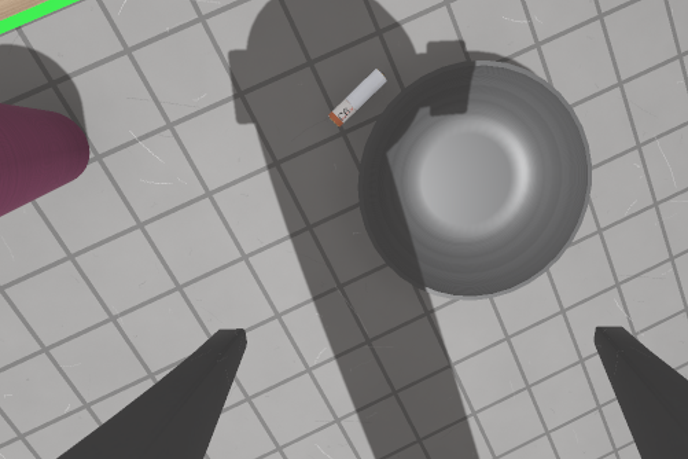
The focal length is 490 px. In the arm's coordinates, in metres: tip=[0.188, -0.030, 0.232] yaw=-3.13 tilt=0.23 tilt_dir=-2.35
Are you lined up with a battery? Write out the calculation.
Battery: pixel (357, 96)
Going straight down, the gripper lands at: (363, 189)
Offset right in the picture ≈ 0.000 m
Offset up in the picture ≈ 0.057 m
Picture right, in the arm's axes = (cos(yaw), sin(yaw)) = (cos(-3.13), sin(-3.13)) = (-1.000, -0.012)
Picture up, in the arm's axes = (-sin(yaw), cos(yaw)) = (0.012, -1.000)
Move = offset right * picture right + offset up * picture up = 0.000 * (-1.000, -0.012) + 0.057 * (0.012, -1.000) = (0.001, -0.057) m
New position = tip + move = (0.188, -0.030) + (0.001, -0.057) = (0.189, -0.087) m
Length of the move = sqrt(0.001^2 + (-0.057)^2) = 0.057 m
Lined up (within 0.02 m)? 0.057 >= 0.02, so no
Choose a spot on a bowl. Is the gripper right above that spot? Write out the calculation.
Bowl: pixel (474, 180)
Going straight down, the gripper lands at: (363, 189)
Offset right in the picture ≈ 0.080 m
Offset up in the picture ≈ -0.002 m
Picture right, in the arm's axes = (cos(yaw), sin(yaw)) = (cos(-3.13), sin(-3.13)) = (-1.000, -0.012)
Picture up, in the arm's axes = (-sin(yaw), cos(yaw)) = (0.012, -1.000)
Move = offset right * picture right + offset up * picture up = 0.080 * (-1.000, -0.012) + (-0.002) * (0.012, -1.000) = (-0.080, 0.001) m
New position = tip + move = (0.188, -0.030) + (-0.080, 0.001) = (0.108, -0.029) m
Length of the move = sqrt((-0.080)^2 + 0.001^2) = 0.080 m
Lined up (within 0.02 m)? 0.080 >= 0.02, so no
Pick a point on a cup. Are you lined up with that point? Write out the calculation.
Cup: pixel (19, 157)
Going straight down, the gripper lands at: (363, 189)
Offset right in the picture ≈ -0.161 m
Offset up in the picture ≈ 0.029 m
Picture right, in the arm's axes = (cos(yaw), sin(yaw)) = (cos(-3.13), sin(-3.13)) = (-1.000, -0.012)
Picture up, in the arm's axes = (-sin(yaw), cos(yaw)) = (0.012, -1.000)
Move = offset right * picture right + offset up * picture up = -0.161 * (-1.000, -0.012) + 0.029 * (0.012, -1.000) = (0.161, -0.027) m
New position = tip + move = (0.188, -0.030) + (0.161, -0.027) = (0.349, -0.057) m
Length of the move = sqrt(0.161^2 + (-0.027)^2) = 0.163 m
Lined up (within 0.02 m)? 0.163 >= 0.02, so no
